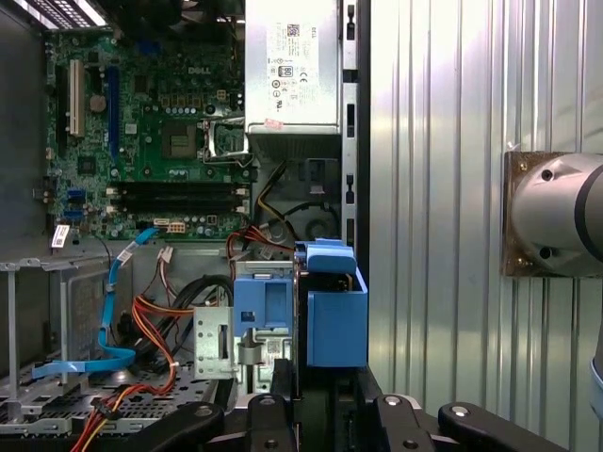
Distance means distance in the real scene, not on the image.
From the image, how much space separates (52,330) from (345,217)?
39.6 cm

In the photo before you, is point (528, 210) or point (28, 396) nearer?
point (28, 396)

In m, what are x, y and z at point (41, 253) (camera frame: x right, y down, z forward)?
(-0.306, 0.027, 0.434)

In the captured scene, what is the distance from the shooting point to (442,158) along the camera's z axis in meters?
0.470

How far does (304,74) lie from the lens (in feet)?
1.001

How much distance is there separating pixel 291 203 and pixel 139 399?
0.855 feet

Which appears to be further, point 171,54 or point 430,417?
point 171,54

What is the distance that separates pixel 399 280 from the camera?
18.59 inches

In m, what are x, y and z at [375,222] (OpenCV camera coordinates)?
(0.093, -0.010, 0.470)

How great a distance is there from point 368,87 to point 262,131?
9.2cm

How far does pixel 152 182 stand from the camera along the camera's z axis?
43.6 centimetres

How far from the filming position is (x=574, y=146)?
18.76 inches

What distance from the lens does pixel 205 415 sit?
102 millimetres

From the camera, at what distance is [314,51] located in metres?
0.305

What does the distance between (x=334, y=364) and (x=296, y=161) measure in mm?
338

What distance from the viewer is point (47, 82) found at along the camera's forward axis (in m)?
0.434

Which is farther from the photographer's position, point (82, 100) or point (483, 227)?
point (483, 227)

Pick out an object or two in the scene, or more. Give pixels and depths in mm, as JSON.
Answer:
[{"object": "blue bracket", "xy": [263, 301], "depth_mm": 295}, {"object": "disk", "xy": [334, 321], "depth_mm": 127}]
